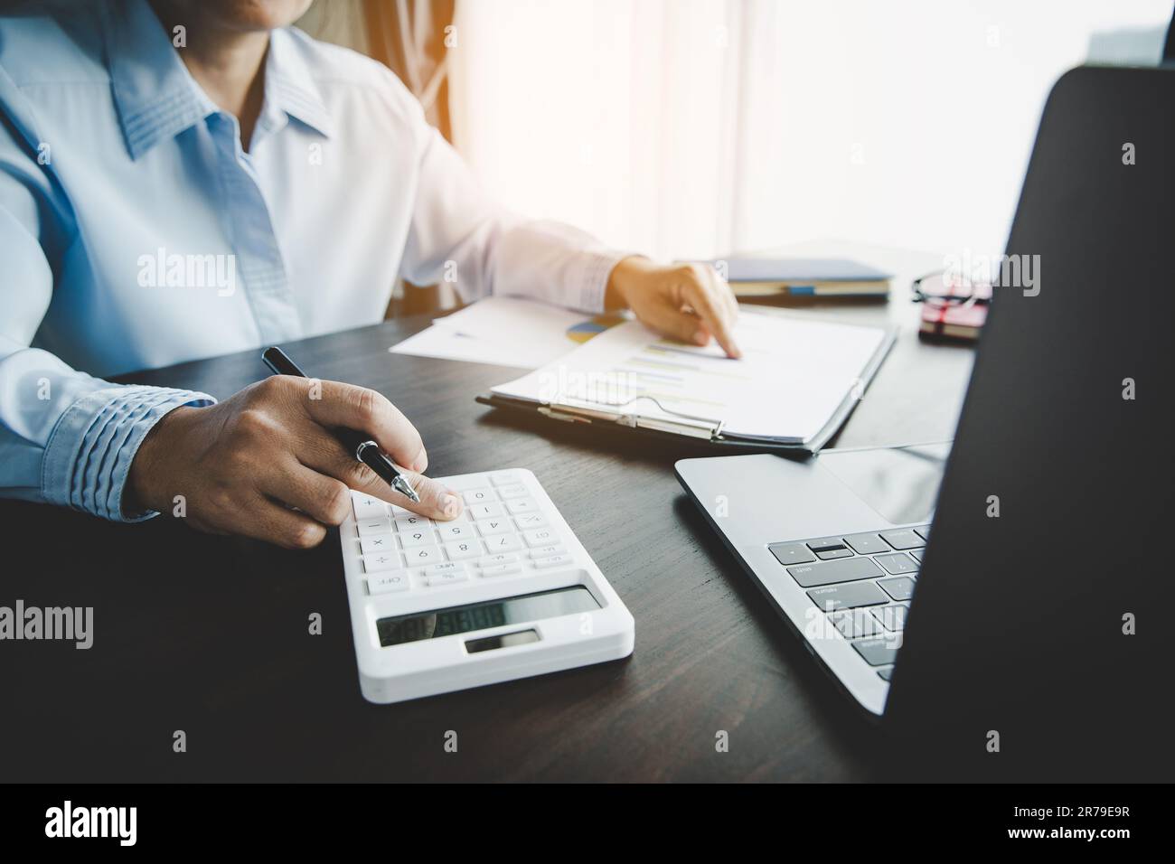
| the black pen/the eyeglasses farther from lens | The eyeglasses |
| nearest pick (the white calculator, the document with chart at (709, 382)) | The white calculator |
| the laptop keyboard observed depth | 49 centimetres |
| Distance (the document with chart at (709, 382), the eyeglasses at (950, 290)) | 30 centimetres |
